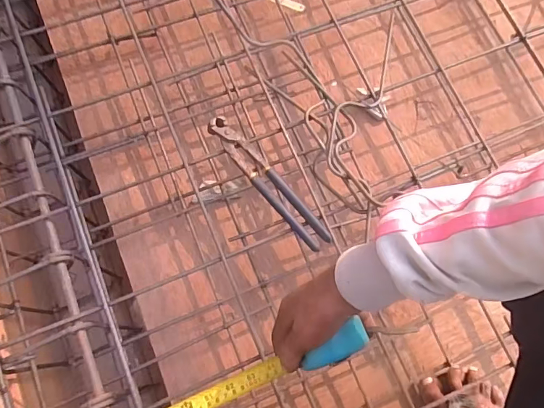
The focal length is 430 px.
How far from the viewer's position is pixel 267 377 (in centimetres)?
47.5

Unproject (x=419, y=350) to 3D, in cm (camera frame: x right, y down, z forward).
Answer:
(23.6, 23.5, 67.6)

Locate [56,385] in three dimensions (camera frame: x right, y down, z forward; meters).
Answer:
(-0.345, 0.292, 0.700)

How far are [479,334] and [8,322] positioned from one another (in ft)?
2.404

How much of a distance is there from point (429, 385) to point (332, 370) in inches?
5.61

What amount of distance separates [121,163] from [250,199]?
0.224 metres

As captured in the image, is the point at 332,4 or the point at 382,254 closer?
the point at 382,254

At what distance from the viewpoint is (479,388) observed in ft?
1.973

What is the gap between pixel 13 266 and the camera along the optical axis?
0.695m

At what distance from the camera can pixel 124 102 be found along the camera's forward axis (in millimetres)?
749

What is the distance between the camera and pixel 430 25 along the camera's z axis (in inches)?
32.78

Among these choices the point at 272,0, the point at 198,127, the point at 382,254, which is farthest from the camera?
the point at 272,0

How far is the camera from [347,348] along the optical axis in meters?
0.425

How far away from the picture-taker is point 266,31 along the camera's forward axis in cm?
81.9

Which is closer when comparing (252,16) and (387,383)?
(387,383)

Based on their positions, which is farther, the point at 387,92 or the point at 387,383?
the point at 387,92

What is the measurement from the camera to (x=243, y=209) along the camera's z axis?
2.347 ft

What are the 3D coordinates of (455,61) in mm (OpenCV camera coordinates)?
(348, -268, 806)

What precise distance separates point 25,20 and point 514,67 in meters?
0.986

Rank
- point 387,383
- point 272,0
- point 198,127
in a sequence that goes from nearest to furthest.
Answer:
1. point 387,383
2. point 198,127
3. point 272,0

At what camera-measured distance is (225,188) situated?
713mm

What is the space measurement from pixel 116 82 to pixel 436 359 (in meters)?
0.711

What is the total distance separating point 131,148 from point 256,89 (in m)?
0.239
